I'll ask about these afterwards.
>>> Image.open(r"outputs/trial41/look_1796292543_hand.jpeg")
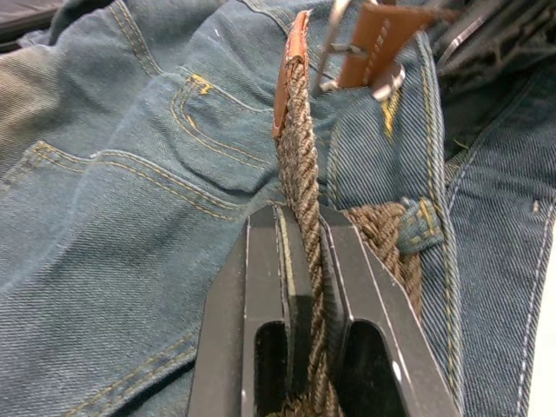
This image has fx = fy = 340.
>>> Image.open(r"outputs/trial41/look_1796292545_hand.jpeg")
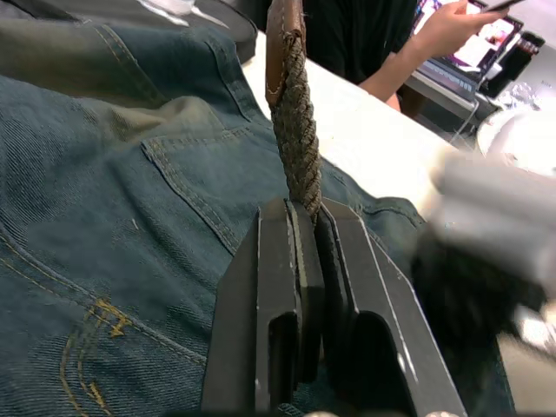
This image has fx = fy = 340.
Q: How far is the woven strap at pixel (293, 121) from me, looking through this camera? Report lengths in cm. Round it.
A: 9
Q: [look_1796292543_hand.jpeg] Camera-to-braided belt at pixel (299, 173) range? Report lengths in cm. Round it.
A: 8
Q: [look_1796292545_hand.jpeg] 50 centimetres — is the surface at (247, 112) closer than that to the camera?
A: yes
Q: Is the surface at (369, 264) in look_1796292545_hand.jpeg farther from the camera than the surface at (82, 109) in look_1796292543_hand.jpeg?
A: no
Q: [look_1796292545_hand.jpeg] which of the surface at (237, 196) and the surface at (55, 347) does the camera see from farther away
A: surface at (237, 196)
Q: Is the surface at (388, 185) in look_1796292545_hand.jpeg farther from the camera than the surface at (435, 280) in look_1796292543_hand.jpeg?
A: yes
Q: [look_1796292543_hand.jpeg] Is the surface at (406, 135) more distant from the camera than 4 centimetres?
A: yes
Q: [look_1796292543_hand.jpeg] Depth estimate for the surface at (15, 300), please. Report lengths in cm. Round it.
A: 12
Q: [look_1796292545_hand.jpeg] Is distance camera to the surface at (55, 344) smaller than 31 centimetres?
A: yes
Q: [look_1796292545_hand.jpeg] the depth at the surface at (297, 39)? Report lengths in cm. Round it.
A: 8
